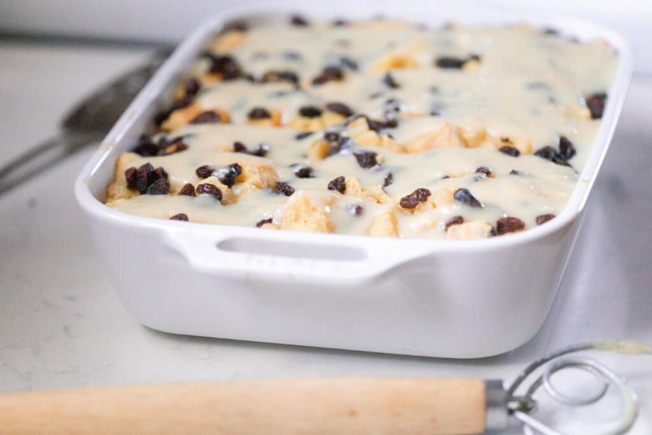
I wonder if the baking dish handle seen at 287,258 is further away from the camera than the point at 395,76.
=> No
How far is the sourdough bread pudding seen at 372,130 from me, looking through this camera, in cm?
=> ~56.5 cm
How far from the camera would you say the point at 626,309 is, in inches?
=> ~21.8 in
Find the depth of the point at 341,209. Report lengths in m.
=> ~0.499 m
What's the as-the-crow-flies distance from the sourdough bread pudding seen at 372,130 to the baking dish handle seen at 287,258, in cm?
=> ~11.9 cm
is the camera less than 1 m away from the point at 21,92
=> Yes
